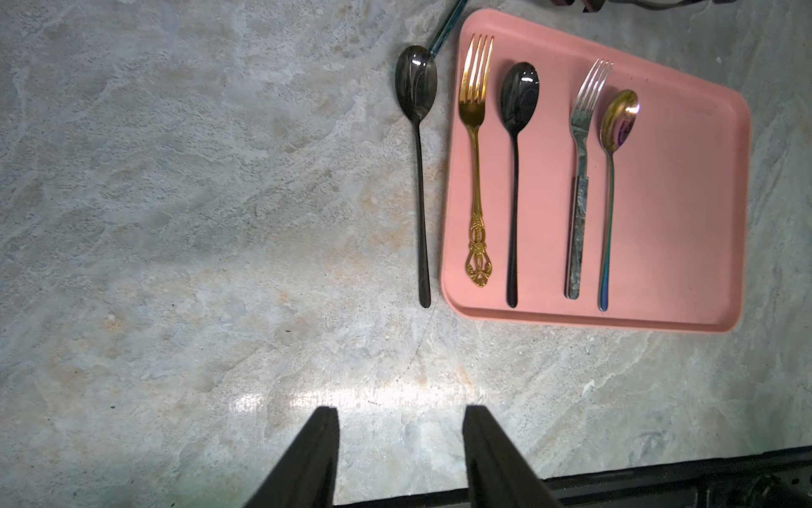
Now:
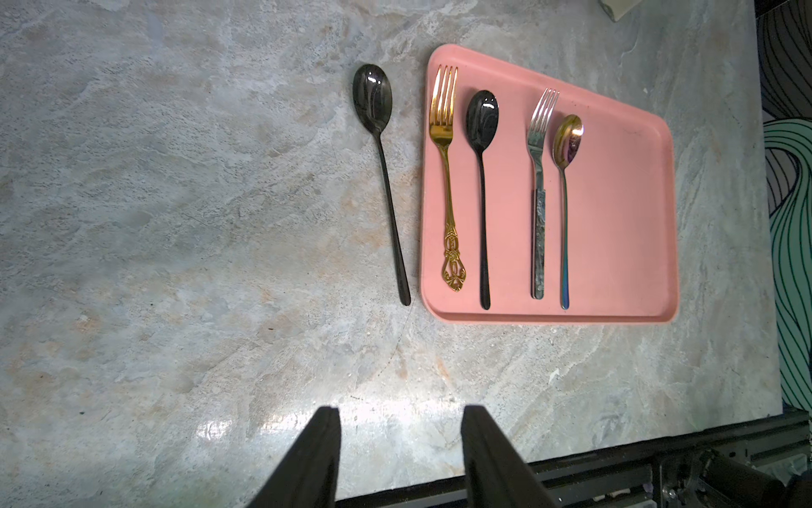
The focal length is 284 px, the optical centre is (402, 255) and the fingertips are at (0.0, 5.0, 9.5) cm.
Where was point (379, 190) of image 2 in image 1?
[400, 186]
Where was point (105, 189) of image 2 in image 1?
[126, 189]
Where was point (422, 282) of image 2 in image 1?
[443, 275]
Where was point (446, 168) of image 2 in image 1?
[476, 152]
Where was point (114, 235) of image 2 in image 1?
[136, 236]
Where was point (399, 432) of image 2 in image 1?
[418, 439]
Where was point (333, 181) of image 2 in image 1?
[352, 177]
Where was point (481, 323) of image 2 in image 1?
[506, 321]
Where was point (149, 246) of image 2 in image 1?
[169, 247]
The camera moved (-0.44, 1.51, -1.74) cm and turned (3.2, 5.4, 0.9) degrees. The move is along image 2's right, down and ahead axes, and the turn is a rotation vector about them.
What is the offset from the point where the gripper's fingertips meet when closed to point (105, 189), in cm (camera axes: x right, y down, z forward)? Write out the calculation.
In image 1: (126, 189)
Lens distortion: small
Without the rotation = (126, 189) rotated by (-3.2, -5.4, -0.9) degrees = (71, 204)
Shift in x = 71 - 105 = -34 px
Pixels from centre = 71 - 402 = -331 px
Depth = (focal length * move right - pixels from centre * move ahead) / shift = (284 * (-0.44) - (-331) * (-1.74)) / (-34) = (-124.96 - 575.94) / (-34) = -700.9 / (-34) = 20.6 cm
Right of the camera ~ -21.6 cm
Down from the camera ~ -4.6 cm
From the fingertips = (right, down, depth) - fingertips = (-21.6, -4.6, 20.6) - (0.0, 5.0, 9.5) = (-21.6, -9.6, 11.1) cm
Is that point where the fingertips would close? no
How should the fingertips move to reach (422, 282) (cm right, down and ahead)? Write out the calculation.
In image 1: (443, 275)
Lens distortion: small
Without the rotation = (443, 275) rotated by (-3.2, -5.4, -0.9) degrees = (417, 290)
Shift in y = 290 - 282 = 8 px, too small to triangulate
Depth ~ 27.1 cm
Right of the camera ~ 2.0 cm
Down from the camera ~ 2.4 cm
From the fingertips = (right, down, depth) - fingertips = (2.0, 2.4, 27.1) - (0.0, 5.0, 9.5) = (2.0, -2.6, 17.6) cm
Is that point where the fingertips would close? no
